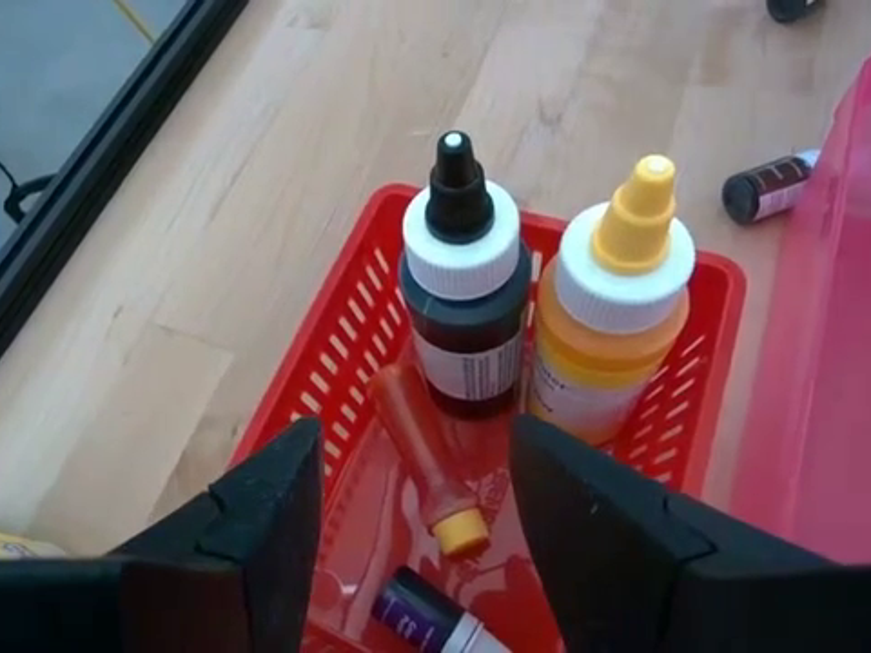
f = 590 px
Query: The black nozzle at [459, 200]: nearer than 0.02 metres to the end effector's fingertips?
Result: No.
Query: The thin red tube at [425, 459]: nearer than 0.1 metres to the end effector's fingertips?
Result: Yes.
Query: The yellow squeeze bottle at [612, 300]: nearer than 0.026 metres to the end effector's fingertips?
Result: No.
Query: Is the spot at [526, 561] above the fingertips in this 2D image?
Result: No.
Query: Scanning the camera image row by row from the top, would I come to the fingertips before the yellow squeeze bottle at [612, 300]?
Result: No.
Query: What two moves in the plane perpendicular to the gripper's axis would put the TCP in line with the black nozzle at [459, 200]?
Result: 0.011 metres right, 0.039 metres up.
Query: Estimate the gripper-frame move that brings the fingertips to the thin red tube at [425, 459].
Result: 0.011 metres right, 0.049 metres down, 0.069 metres forward.
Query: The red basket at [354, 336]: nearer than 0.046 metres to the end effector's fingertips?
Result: No.
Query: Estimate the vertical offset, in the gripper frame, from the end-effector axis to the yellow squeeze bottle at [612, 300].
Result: 0.021 metres up.
